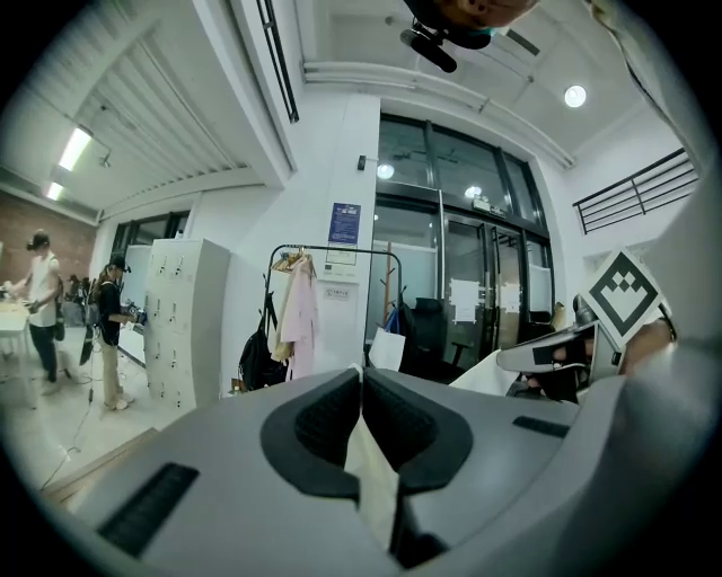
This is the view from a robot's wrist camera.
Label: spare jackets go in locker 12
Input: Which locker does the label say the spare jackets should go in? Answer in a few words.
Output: Locker 12
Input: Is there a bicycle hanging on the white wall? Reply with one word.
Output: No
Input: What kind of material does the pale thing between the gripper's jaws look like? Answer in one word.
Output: Fabric
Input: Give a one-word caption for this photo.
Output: Workspace
Input: Which one is deeper in the image, the clothes rack near (x=300, y=316) or the spot at pixel (x=436, y=293)? Tell me briefly.
Output: The spot at pixel (x=436, y=293), it's more distant.
